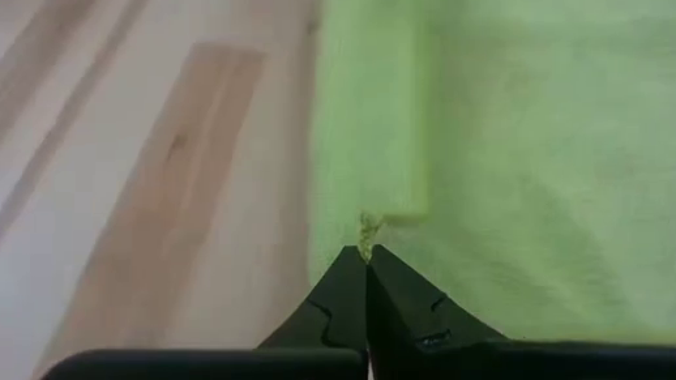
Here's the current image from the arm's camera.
Find the distance between the spot at (589, 37) and the camera. Report lengths in centimetres.
22.0 cm
Find the distance between the spot at (385, 18) and the camera. Report lengths in centimetres.
21.4 cm
Find the distance between the spot at (346, 289) and the camera. Report lengths in centimetres.
7.8 cm
